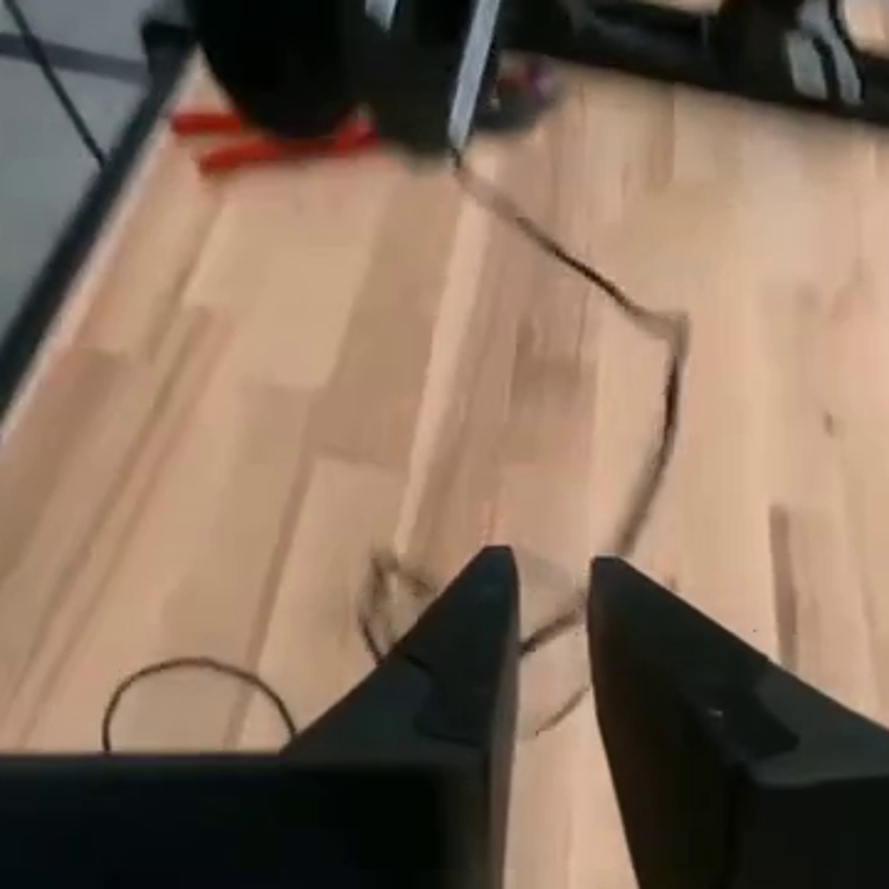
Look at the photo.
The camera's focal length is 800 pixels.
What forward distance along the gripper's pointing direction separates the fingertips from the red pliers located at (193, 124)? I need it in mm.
405 millimetres
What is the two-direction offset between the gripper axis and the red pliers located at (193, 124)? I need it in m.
Left 0.179 metres, then up 0.070 metres
